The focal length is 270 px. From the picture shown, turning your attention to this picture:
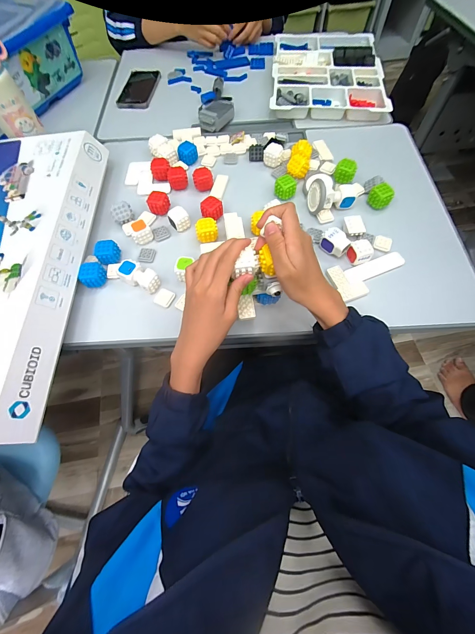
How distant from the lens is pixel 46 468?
0.59 m

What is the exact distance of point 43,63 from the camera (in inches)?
25.56

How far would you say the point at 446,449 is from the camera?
0.26m

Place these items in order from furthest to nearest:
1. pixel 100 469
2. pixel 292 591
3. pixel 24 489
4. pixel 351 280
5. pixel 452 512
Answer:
pixel 100 469, pixel 24 489, pixel 351 280, pixel 452 512, pixel 292 591

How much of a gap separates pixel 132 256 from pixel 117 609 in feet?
1.46

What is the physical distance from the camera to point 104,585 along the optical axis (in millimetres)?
202

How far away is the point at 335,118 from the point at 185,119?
1.169 feet

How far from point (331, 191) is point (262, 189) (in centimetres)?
13.6

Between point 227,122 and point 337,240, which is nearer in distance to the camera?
point 337,240

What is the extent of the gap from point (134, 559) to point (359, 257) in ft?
1.54

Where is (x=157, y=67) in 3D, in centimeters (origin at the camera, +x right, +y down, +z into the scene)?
(-22.6, -69.9, 76.9)

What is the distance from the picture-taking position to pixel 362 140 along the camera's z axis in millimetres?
609

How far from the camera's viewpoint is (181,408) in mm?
339

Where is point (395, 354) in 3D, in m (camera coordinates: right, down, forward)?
(0.211, 0.051, 0.366)

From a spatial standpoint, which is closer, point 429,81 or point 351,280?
point 351,280

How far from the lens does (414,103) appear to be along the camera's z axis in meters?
1.37

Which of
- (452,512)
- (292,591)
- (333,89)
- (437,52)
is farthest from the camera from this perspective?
(437,52)

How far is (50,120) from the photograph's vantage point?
2.268 ft

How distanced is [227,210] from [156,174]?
0.559ft

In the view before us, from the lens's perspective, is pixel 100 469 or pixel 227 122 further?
pixel 100 469

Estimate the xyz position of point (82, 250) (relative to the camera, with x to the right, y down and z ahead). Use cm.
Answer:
(-26.1, -11.2, 45.9)

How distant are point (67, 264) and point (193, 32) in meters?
0.79

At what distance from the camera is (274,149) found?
555mm
